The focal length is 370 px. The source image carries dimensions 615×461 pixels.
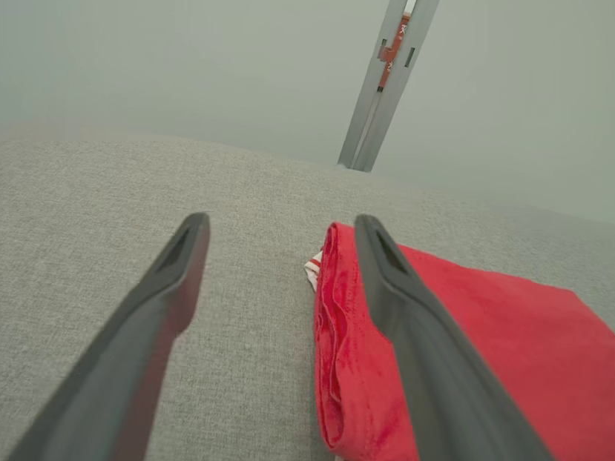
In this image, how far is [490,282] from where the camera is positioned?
265mm

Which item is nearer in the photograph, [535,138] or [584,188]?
[535,138]

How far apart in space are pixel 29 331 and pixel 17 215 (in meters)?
0.113

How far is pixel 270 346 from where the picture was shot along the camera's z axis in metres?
0.220

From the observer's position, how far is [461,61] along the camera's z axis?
67.8 cm

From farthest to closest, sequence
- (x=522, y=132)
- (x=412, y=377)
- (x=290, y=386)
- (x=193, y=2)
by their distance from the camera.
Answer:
1. (x=522, y=132)
2. (x=193, y=2)
3. (x=290, y=386)
4. (x=412, y=377)

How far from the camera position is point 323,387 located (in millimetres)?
186

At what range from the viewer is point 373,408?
177 mm

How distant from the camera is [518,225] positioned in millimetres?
446

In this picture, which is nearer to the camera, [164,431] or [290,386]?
[164,431]

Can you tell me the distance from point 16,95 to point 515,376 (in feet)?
2.955

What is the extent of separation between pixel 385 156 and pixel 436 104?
5.44 inches

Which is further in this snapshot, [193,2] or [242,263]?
[193,2]

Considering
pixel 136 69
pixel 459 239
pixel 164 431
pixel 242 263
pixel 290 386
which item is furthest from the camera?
pixel 136 69

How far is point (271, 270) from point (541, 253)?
0.295 metres

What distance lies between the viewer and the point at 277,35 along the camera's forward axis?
63.5 cm

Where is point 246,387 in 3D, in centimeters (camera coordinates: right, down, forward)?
(-3.3, 8.5, 19.7)

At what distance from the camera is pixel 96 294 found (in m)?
0.213

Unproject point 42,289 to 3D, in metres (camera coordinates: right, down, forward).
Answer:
(-0.162, 0.037, 0.206)

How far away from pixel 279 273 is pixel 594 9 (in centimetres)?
77.2

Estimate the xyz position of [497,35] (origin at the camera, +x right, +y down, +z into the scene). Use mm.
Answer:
(342, -352, 656)

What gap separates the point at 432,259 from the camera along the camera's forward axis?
27.3cm

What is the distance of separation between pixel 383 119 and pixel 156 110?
460mm
